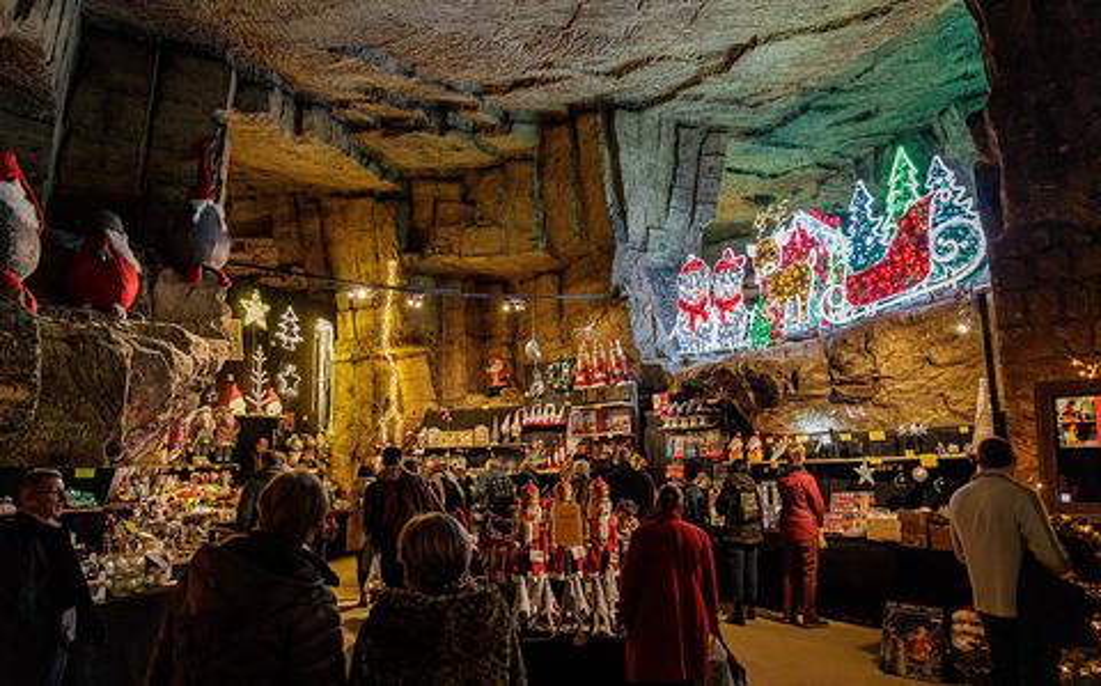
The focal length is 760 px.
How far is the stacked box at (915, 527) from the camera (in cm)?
614.6
